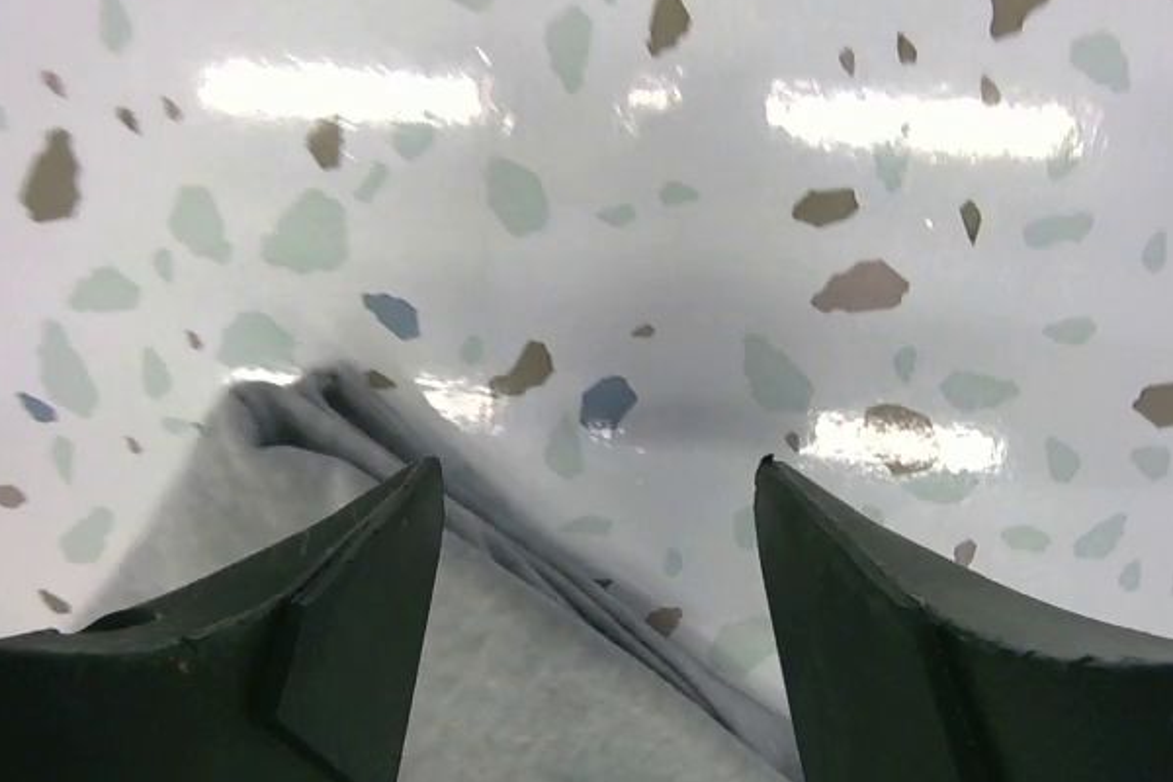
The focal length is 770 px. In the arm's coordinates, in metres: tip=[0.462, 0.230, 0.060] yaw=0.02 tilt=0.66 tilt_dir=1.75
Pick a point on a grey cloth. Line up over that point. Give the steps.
Grey cloth: at (546, 738)
Spot straight below the gripper: (619, 420)
Offset right in the picture ≈ -0.020 m
Offset up in the picture ≈ -0.091 m
Picture right, in the arm's axes = (cos(yaw), sin(yaw)) = (cos(0.02), sin(0.02)) = (1.000, 0.020)
Picture up, in the arm's axes = (-sin(yaw), cos(yaw)) = (-0.020, 1.000)
Move = offset right × picture right + offset up × picture up = -0.020 × (1.000, 0.020) + (-0.091) × (-0.020, 1.000) = (-0.018, -0.091) m
Target = tip + move = (0.462, 0.230) + (-0.018, -0.091) = (0.444, 0.139) m
Length of the move = √((-0.018)² + (-0.091)²) = 0.093 m
Already lined up (within 0.02 m)? 0.093 ≥ 0.02, so no
